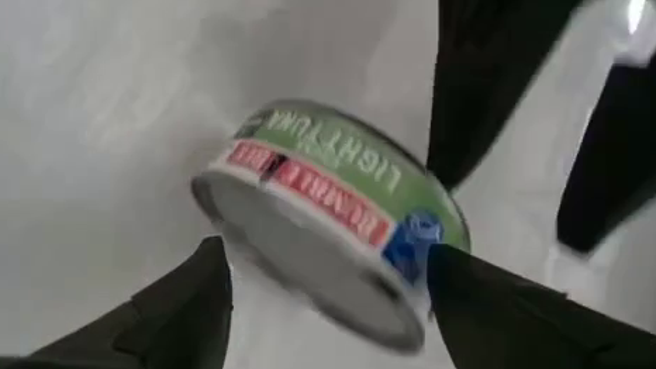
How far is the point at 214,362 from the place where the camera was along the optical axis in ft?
0.281

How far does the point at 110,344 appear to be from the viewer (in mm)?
60

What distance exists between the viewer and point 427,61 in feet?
0.747

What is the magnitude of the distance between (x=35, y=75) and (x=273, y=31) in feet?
0.298

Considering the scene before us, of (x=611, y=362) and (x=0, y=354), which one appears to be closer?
(x=611, y=362)

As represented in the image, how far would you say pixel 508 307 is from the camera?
76 mm

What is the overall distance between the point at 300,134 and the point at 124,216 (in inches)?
3.33

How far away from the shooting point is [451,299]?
0.097 m

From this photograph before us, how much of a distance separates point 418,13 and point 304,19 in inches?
2.50

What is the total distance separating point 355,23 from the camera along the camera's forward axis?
209 millimetres

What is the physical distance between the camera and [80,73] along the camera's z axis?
6.04 inches

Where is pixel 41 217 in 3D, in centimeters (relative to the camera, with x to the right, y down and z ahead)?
(-9.5, 1.1, 14.5)

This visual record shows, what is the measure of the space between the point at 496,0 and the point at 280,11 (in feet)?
0.327

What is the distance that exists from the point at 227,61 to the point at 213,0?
0.96 inches

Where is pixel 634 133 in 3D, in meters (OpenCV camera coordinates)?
(0.100, -0.017, 0.156)

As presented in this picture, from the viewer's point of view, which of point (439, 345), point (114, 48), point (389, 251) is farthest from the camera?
point (439, 345)

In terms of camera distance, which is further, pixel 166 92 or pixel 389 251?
pixel 166 92

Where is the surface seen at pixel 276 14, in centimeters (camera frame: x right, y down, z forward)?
(-2.2, -7.1, 19.0)

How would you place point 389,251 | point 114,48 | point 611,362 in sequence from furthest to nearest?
point 114,48
point 389,251
point 611,362

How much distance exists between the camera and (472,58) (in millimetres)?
122

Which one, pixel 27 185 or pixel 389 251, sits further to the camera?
pixel 27 185

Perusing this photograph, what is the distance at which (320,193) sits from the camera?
4.03 inches
